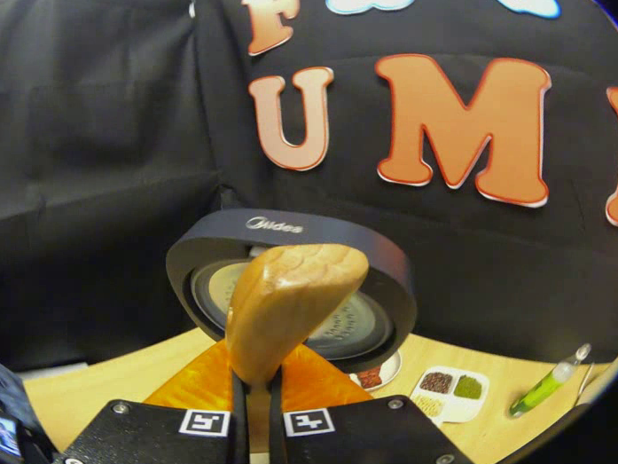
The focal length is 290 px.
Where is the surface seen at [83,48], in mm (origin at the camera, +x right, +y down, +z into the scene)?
(-644, -621, 467)

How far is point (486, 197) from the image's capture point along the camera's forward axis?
1.507 ft

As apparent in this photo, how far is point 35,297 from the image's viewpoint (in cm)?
57.3

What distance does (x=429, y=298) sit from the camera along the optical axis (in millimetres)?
591

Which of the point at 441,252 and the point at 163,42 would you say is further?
the point at 163,42

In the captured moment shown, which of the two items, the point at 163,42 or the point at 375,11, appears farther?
the point at 163,42

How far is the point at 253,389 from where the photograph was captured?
0.312 feet

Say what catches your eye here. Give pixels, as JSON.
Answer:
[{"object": "cooker lid", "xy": [215, 229]}]

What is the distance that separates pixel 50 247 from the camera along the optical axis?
594 mm

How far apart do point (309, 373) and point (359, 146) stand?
55.2 centimetres

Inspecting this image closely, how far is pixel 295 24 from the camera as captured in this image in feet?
1.698

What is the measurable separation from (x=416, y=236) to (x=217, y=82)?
2.460ft

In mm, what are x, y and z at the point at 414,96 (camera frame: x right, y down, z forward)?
(217, -283, 463)

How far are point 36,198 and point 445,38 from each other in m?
1.104

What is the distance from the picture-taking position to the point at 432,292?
1.914 feet

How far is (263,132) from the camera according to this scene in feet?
2.337

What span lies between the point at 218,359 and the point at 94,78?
3.046ft

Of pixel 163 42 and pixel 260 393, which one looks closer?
pixel 260 393
